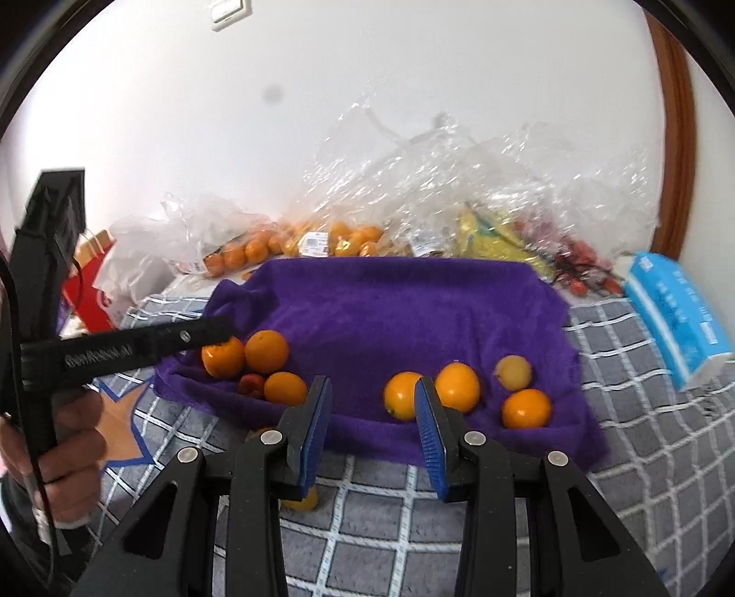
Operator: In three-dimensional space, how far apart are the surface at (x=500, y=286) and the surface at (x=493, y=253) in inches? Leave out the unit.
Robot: 2.3
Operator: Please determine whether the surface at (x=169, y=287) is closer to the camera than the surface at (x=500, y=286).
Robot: no
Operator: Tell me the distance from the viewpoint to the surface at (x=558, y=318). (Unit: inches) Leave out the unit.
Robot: 7.9
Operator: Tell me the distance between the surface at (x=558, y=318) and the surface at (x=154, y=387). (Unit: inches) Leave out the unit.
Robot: 15.0
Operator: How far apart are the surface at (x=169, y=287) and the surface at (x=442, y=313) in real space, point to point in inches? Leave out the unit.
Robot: 19.3
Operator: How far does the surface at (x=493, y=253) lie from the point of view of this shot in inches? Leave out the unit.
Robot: 12.5
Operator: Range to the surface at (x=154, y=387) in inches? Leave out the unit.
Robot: 8.5
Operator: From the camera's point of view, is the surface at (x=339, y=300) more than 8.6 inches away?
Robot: yes
